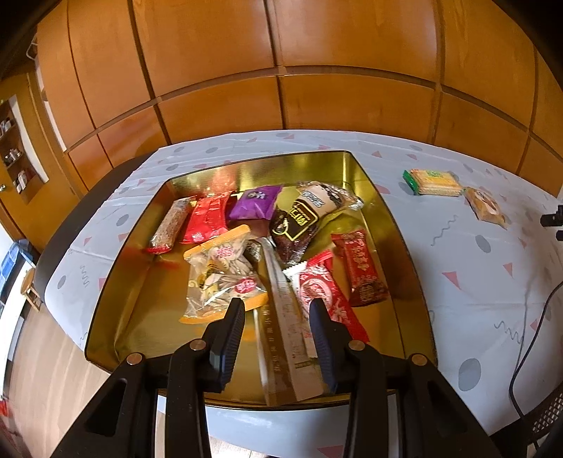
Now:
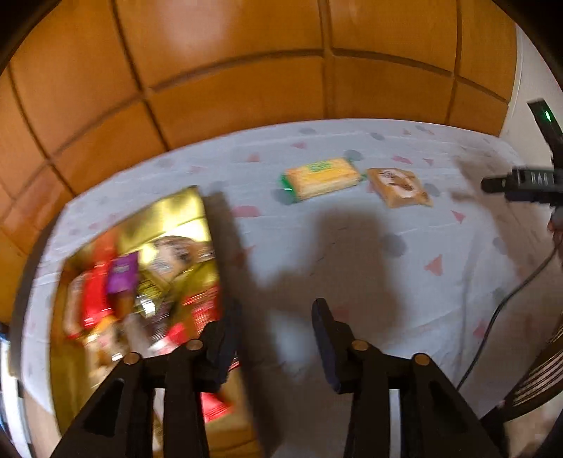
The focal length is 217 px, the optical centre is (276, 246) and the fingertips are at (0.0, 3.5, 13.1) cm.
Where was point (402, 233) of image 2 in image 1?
[488, 238]
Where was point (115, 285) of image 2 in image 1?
[243, 209]
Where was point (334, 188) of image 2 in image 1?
[444, 192]
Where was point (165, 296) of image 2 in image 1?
[309, 227]
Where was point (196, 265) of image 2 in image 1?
[345, 211]
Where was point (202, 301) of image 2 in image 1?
[351, 239]
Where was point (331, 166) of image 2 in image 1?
[442, 176]
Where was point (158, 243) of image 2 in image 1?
[303, 185]
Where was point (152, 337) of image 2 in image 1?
[285, 262]
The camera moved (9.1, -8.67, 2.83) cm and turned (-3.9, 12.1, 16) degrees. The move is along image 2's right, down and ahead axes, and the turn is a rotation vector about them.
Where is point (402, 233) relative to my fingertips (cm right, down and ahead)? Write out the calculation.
Same point in image 1: (488, 238)
Lens distortion: too large to triangulate
Depth ~ 22.0 cm
Right of the camera ~ 14.6 cm
Down from the camera ~ -1.5 cm
Offset = (right, down, depth) - fingertips = (14.6, -1.5, 22.0) - (0.0, 3.5, 13.1) = (14.6, -5.0, 8.9) cm
Between the fingers? no
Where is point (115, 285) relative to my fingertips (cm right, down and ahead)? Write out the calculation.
Same point in image 1: (243, 209)
Lens distortion: too large to triangulate
Depth ~ 20.6 cm
Right of the camera ~ -19.4 cm
Down from the camera ~ 4.7 cm
Offset = (right, down, depth) - fingertips = (-19.4, 4.7, 20.6) - (0.0, 3.5, 13.1) = (-19.4, 1.2, 7.5) cm
Between the fingers? no
